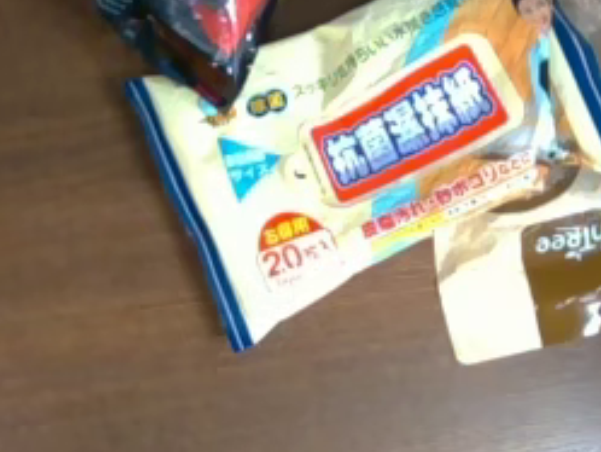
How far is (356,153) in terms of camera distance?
361mm

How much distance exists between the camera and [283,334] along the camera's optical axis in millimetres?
387

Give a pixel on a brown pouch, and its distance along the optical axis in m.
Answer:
[582, 255], 0.395 m

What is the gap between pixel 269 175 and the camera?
0.364m

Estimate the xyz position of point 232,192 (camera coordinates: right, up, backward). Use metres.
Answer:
(-0.031, 0.015, -0.363)

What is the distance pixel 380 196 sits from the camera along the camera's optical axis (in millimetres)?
354

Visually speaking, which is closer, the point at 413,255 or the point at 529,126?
the point at 529,126

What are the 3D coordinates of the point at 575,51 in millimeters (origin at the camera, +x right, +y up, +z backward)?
(125, 79, -359)

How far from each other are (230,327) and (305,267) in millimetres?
47

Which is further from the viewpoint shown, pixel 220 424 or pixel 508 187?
pixel 220 424

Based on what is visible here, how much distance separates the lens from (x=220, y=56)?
370 mm

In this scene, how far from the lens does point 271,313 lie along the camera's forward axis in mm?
371

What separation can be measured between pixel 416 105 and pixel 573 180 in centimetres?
9.3

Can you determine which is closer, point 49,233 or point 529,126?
point 529,126

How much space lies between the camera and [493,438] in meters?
0.405

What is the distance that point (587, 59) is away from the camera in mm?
362

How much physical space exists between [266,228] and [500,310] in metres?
0.132

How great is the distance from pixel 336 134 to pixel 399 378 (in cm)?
12.8
